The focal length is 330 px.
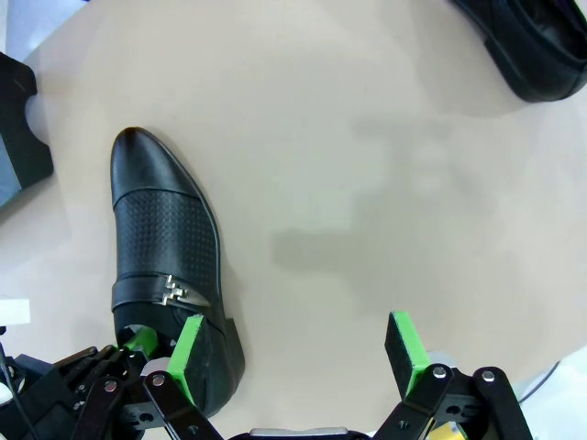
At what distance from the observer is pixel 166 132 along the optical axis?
299 millimetres

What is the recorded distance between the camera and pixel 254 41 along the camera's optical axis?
10.73 inches

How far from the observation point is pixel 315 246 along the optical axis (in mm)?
294

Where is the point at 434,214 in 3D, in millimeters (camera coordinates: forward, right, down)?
(273, 123, -11)

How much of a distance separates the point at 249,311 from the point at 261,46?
0.251 metres

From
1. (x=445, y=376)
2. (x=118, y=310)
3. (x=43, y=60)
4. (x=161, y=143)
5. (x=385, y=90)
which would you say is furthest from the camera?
(x=43, y=60)

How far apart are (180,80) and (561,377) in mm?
666

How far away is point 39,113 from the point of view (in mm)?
321

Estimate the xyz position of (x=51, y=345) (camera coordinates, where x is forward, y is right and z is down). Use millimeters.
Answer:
(377, -359, 176)

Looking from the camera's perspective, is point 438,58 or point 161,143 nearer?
point 438,58

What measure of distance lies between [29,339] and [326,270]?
1.582ft

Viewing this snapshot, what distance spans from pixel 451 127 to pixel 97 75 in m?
0.371

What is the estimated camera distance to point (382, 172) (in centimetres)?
27.5

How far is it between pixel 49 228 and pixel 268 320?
302 millimetres

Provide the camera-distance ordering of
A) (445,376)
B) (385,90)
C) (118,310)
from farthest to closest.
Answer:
(385,90) → (118,310) → (445,376)

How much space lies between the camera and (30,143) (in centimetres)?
29.6

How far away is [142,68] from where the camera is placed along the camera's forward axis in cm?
29.2

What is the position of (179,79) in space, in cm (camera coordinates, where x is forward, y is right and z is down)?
(28.8, -11.2, -14.4)

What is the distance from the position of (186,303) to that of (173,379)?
156mm

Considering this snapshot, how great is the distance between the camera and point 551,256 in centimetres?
25.8

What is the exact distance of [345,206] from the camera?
0.933ft

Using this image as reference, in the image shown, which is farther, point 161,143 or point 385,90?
point 161,143

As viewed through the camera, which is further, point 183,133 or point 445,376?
point 183,133
